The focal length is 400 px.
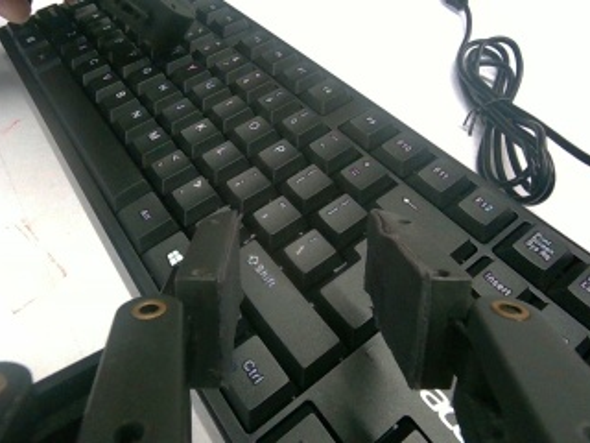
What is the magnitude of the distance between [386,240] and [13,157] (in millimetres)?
198

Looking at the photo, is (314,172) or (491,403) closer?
(491,403)

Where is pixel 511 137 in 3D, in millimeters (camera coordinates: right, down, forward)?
(94, -37, 181)

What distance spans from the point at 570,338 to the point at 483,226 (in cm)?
4.1

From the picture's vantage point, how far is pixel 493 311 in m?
0.068

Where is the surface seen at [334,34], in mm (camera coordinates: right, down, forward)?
(25, -119, 256)

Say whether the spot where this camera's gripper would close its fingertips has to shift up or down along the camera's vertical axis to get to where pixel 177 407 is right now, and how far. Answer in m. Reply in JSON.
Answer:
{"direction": "down", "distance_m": 0.017}

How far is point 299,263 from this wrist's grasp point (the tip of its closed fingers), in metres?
0.022

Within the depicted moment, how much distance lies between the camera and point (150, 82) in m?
0.197

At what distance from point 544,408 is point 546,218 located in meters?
0.144

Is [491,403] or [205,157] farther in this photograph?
[205,157]

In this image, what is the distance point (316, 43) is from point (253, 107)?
92mm

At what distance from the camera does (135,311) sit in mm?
68

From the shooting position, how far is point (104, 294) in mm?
150

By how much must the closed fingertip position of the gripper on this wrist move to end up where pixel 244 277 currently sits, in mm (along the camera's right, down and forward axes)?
(-18, 12, 19)

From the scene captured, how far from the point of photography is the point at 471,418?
0.226 feet

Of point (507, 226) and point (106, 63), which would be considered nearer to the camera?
point (507, 226)

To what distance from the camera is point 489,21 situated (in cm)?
26.4

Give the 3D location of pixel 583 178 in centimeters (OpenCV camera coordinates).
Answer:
(12.6, -1.9, 18.4)

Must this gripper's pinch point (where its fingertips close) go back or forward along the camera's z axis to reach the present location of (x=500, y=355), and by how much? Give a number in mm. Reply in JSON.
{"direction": "back", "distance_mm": 54}

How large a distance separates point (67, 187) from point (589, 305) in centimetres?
20.7

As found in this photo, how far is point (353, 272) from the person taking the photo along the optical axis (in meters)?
0.132

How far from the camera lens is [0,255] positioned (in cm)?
15.9

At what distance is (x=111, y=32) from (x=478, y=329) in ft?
0.808

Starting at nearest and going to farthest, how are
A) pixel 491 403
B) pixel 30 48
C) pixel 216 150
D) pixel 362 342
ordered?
pixel 491 403 → pixel 362 342 → pixel 216 150 → pixel 30 48

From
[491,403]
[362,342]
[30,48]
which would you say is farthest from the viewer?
[30,48]

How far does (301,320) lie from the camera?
12.4cm
